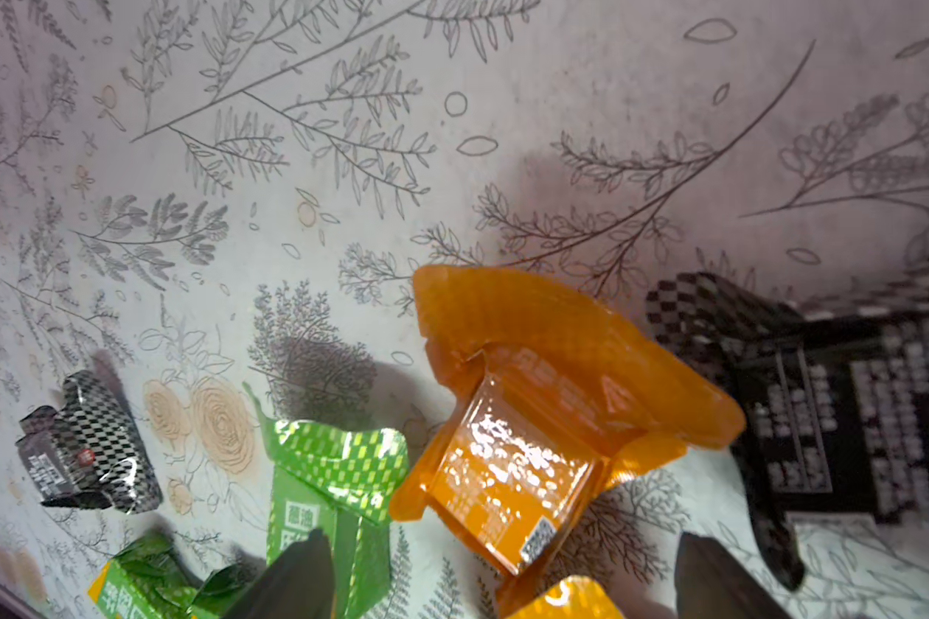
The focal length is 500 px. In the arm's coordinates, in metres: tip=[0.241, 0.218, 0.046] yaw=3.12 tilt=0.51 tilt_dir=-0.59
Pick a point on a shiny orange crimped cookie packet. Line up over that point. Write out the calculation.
Shiny orange crimped cookie packet: at (579, 407)
Where the gripper would land: (547, 498)
Offset right in the image ~ 0.006 m
Offset up in the image ~ 0.021 m
Image right, in the arm's axes = (cos(yaw), sin(yaw)) = (cos(3.12), sin(3.12)) = (-1.000, 0.022)
Image up, in the arm's axes = (-sin(yaw), cos(yaw)) = (-0.022, -1.000)
Move = offset right * image right + offset up * image up = 0.006 * (-1.000, 0.022) + 0.021 * (-0.022, -1.000) = (-0.006, -0.021) m
New position = tip + move = (0.241, 0.218) + (-0.006, -0.021) = (0.235, 0.197) m
Length of the move = sqrt((-0.006)**2 + (-0.021)**2) = 0.022 m
Lined up before moving (within 0.02 m)? 0.022 >= 0.02, so no
